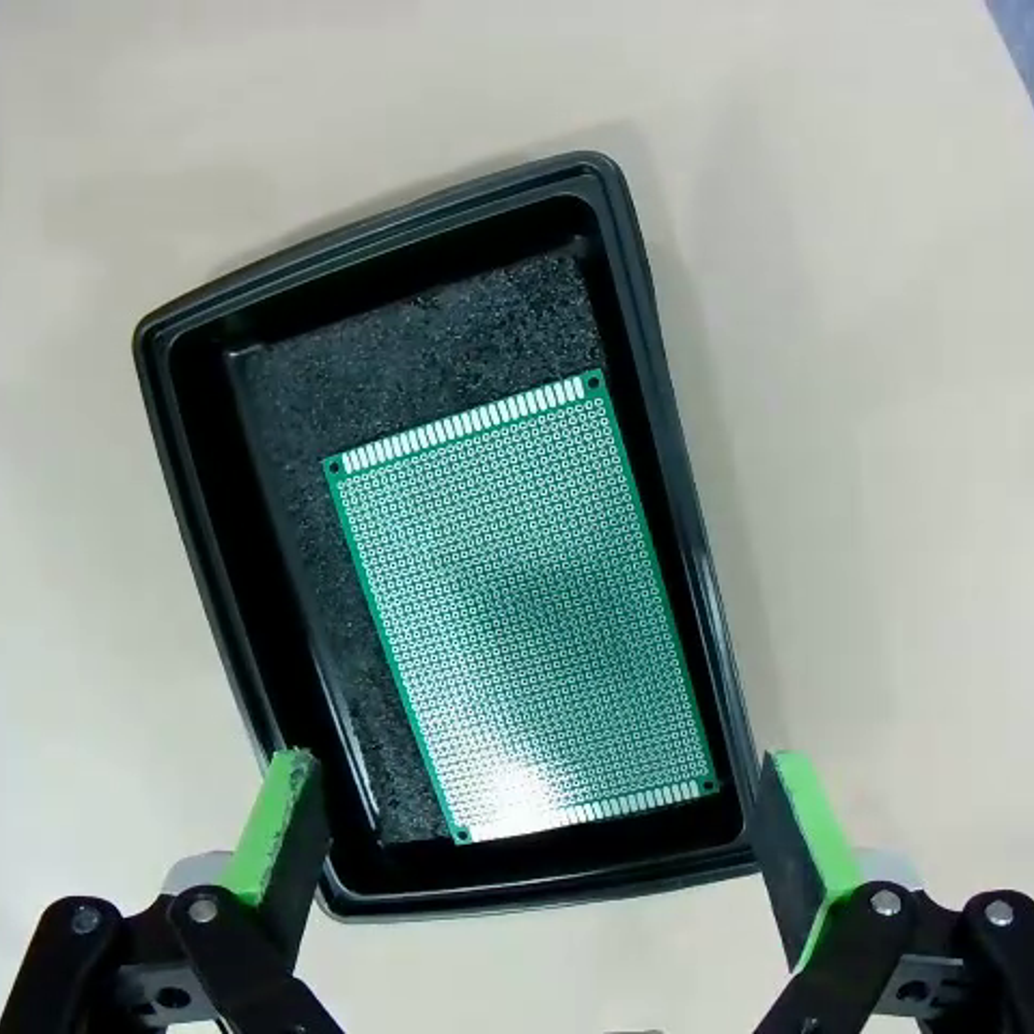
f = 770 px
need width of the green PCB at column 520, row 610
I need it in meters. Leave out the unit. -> 0.080
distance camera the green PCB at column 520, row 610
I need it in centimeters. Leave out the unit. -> 20.9
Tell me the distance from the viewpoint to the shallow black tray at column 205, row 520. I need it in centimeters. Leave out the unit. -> 20.4
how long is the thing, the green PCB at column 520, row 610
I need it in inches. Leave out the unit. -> 4.8
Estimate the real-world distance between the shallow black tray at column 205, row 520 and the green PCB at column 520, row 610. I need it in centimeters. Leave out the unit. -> 9.2
